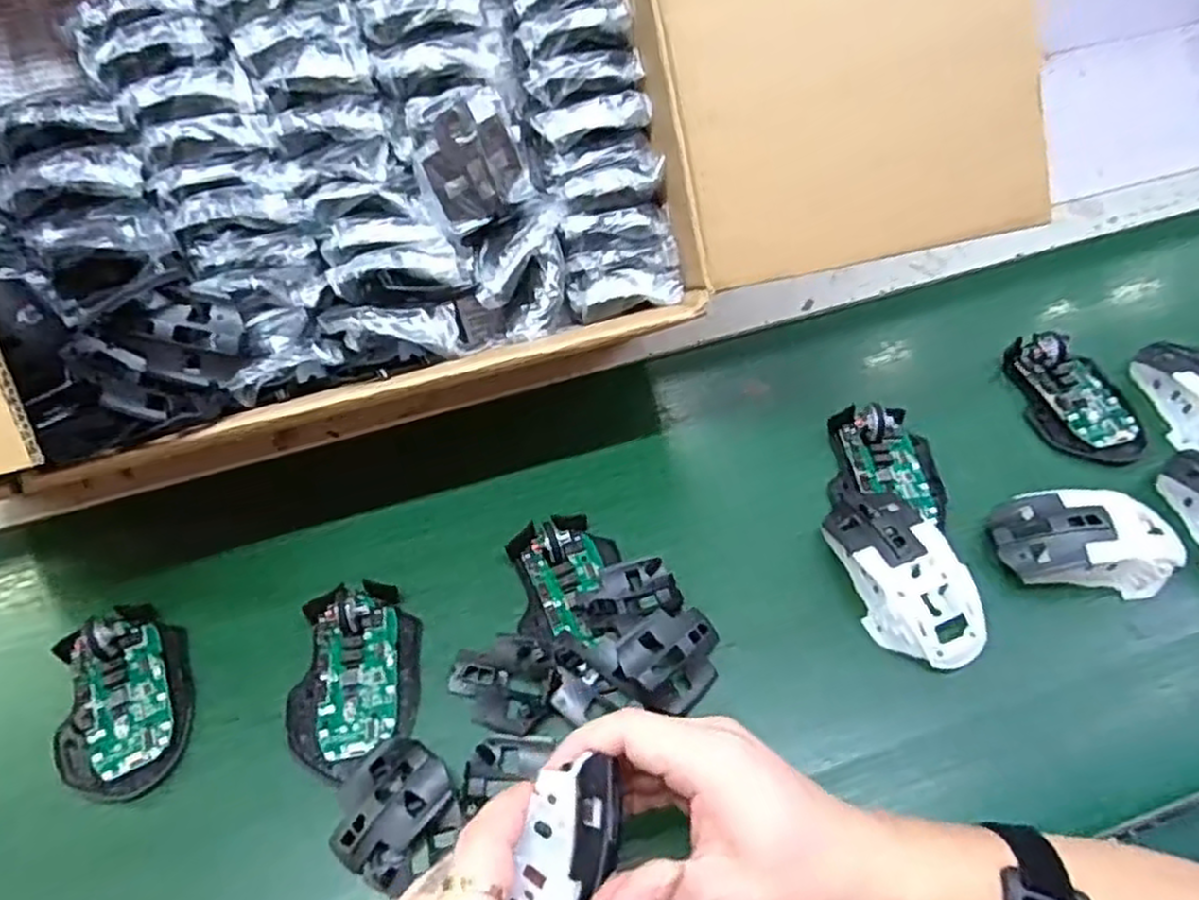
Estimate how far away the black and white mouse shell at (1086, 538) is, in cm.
46.6
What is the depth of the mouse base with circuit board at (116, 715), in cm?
44.0
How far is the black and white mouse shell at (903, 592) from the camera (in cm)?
45.7
